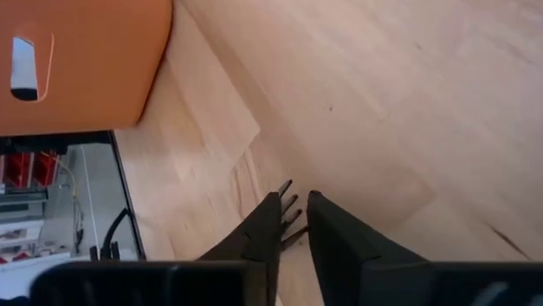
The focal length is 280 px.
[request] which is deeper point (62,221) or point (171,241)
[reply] point (62,221)
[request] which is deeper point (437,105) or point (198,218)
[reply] point (198,218)
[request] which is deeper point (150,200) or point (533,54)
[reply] point (150,200)
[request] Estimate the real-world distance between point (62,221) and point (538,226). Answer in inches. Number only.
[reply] 198.9
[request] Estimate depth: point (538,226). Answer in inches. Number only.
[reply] 3.0
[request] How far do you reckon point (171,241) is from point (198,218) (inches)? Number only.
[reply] 2.0
